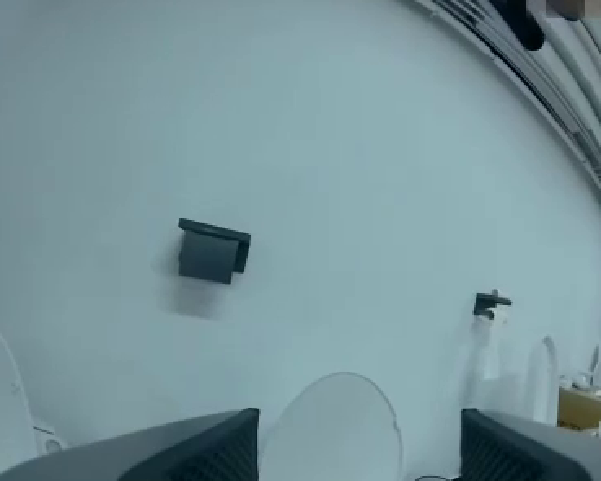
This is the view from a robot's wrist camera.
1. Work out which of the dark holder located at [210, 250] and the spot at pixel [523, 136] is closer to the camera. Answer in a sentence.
The closer one is the dark holder located at [210, 250].
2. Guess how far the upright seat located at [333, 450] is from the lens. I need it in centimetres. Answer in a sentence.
It's about 40 cm away.
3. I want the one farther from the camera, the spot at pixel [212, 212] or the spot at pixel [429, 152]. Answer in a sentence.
The spot at pixel [429, 152], it's more distant.
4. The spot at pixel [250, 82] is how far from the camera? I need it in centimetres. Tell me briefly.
Looks like 78 cm.
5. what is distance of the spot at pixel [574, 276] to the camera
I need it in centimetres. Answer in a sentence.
The spot at pixel [574, 276] sits about 117 cm away.
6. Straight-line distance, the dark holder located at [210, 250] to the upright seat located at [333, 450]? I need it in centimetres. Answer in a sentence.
I get 54 cm.
